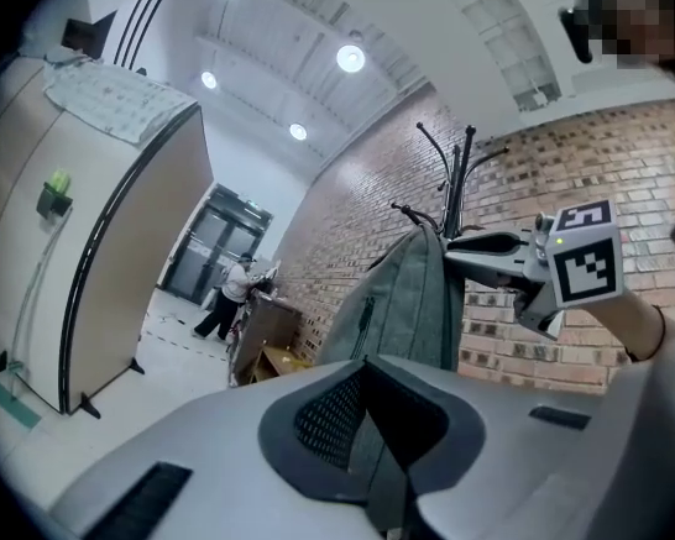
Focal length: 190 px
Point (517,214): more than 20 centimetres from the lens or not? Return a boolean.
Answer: True
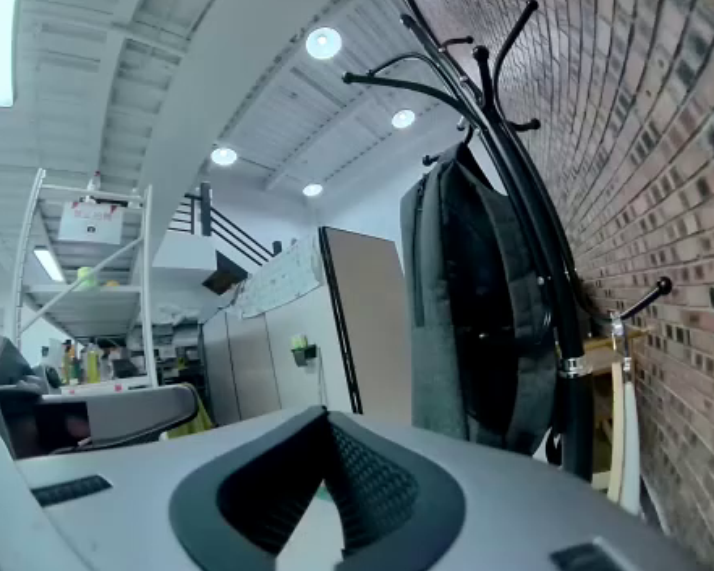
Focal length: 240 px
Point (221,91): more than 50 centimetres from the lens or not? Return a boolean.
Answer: True
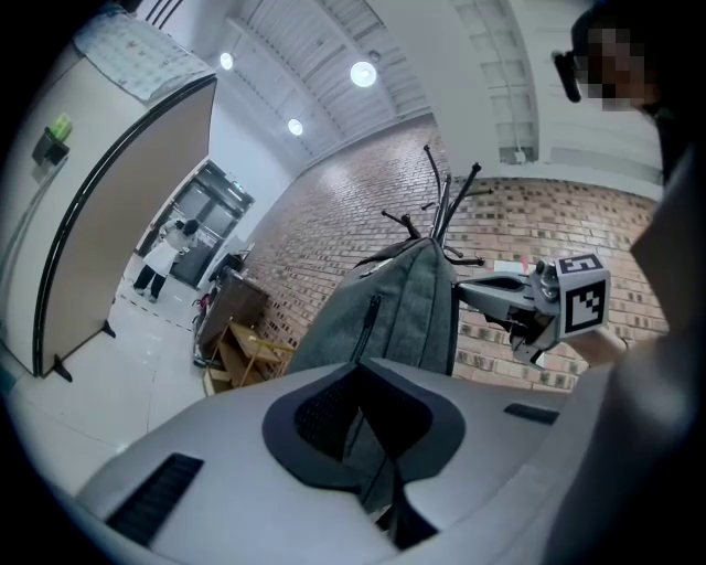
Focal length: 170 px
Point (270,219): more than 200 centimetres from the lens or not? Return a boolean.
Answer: True
